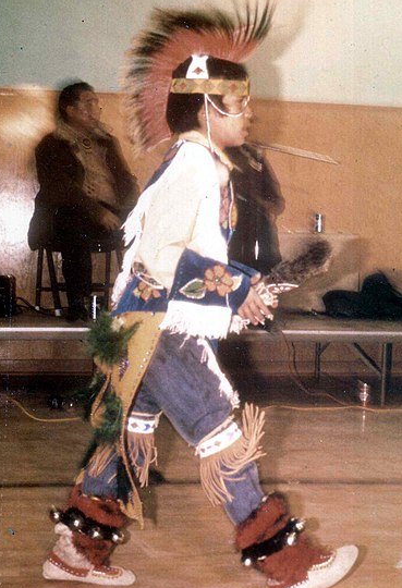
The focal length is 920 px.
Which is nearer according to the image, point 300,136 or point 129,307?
point 129,307

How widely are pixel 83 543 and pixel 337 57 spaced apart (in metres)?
4.42

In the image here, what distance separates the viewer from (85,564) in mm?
2468

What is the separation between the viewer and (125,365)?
2401mm

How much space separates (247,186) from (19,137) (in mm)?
1499

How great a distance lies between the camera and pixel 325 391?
5696mm

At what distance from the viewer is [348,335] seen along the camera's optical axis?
500 cm

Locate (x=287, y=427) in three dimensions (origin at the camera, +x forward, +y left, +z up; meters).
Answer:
(4.66, -0.44, -0.68)

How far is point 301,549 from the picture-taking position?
2.34 m

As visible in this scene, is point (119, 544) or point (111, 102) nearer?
point (119, 544)

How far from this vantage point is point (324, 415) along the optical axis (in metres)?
5.01

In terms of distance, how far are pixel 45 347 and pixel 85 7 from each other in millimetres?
2180

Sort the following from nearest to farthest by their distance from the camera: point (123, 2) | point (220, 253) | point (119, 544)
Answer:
point (220, 253) → point (119, 544) → point (123, 2)

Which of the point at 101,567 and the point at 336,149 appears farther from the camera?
the point at 336,149

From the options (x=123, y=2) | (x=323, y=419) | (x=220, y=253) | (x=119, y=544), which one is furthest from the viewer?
(x=123, y=2)

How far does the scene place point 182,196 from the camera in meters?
2.31

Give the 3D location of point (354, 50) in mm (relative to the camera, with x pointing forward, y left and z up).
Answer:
(6053, -1012, 1604)

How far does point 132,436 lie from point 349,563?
673mm

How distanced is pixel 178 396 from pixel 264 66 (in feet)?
13.5

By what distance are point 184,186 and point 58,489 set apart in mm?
1591

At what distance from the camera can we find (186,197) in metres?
2.31

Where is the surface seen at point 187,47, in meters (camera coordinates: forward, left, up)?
(2.53, 0.04, 0.68)

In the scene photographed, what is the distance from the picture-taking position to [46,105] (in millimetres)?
5811
